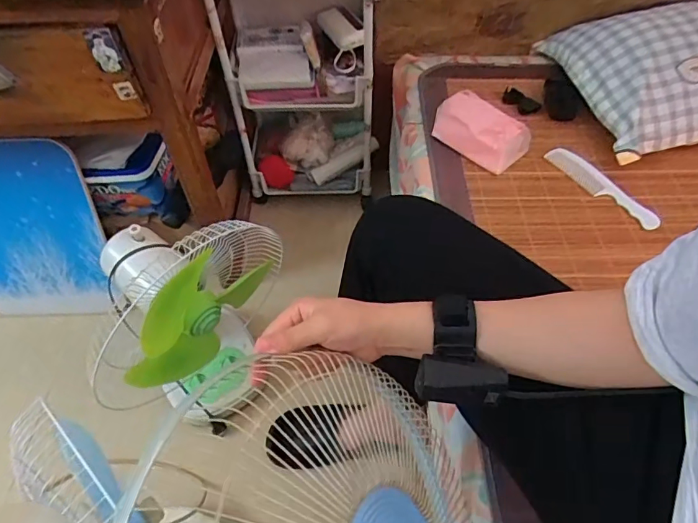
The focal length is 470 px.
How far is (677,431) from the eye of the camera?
388 mm

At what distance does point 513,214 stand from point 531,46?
0.567 m

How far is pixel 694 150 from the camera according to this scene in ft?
2.725

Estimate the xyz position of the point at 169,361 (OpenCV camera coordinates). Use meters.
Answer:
(-0.271, 0.152, 0.709)

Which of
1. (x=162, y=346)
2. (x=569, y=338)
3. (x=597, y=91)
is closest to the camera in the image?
(x=569, y=338)

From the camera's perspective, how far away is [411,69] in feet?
3.384

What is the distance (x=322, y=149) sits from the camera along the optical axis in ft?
3.684

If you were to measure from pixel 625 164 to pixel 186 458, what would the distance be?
913mm

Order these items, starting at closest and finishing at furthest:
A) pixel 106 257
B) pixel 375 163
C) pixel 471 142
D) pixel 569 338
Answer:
pixel 569 338 → pixel 106 257 → pixel 471 142 → pixel 375 163

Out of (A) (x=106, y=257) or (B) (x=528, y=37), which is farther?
(B) (x=528, y=37)

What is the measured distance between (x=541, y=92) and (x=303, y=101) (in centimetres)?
49.0

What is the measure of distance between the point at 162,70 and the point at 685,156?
0.870 m

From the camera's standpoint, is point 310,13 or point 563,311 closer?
point 563,311

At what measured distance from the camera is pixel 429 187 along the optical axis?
773 millimetres

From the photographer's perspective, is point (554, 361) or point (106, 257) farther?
point (106, 257)

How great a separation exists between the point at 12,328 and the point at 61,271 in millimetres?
192

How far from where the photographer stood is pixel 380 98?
101.0 cm

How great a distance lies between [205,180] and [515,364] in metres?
0.609

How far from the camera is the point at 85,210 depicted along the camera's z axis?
0.874m

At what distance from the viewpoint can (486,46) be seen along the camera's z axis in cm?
105.7

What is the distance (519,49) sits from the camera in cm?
107.9

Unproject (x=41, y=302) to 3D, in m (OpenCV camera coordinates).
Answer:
(-0.648, 0.087, 0.988)

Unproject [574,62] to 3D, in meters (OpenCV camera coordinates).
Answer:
(0.450, -0.397, 0.933)
